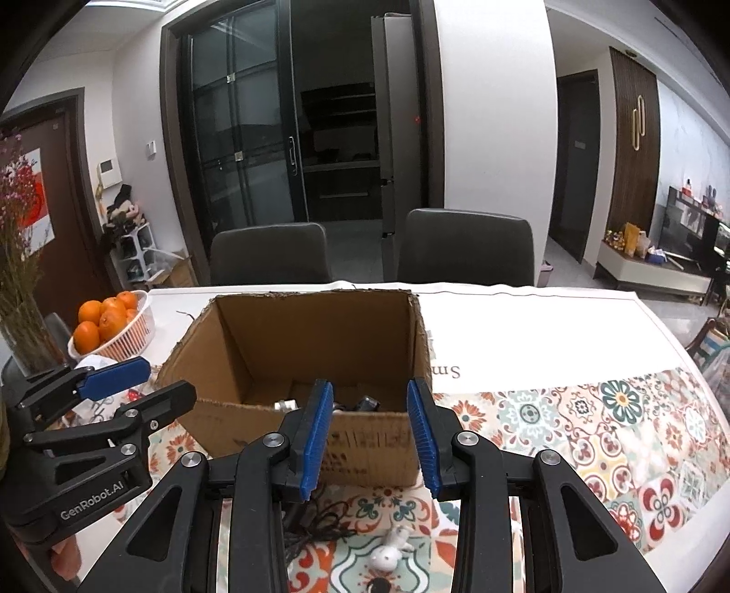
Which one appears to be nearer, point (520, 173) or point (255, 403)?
point (255, 403)

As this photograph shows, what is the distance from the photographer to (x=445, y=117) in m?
1.004

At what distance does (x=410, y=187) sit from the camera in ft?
4.670

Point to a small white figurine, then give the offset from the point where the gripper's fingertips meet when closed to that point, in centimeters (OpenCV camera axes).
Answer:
(387, 553), offset (1.4, 16.9, 4.7)

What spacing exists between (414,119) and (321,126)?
6.750ft

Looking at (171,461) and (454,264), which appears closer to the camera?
(171,461)

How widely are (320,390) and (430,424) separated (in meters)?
0.046

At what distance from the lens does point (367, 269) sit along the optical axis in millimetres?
2246

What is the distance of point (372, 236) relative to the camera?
286.2cm

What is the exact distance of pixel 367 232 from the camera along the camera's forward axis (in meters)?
2.959

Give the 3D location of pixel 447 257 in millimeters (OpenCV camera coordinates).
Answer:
(211, -151, 726)

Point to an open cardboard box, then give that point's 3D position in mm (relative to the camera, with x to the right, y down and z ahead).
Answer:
(366, 446), at (-2, 96, 189)

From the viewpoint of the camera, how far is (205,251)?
5.345ft

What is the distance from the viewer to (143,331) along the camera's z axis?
1.494 feet

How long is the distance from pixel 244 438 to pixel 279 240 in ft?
1.851

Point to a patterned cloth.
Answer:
(617,425)

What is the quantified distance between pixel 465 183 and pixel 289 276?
0.973 meters

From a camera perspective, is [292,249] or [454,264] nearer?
[292,249]

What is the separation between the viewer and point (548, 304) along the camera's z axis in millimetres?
505

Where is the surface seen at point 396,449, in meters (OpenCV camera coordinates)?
(0.020, 0.099, 0.190)
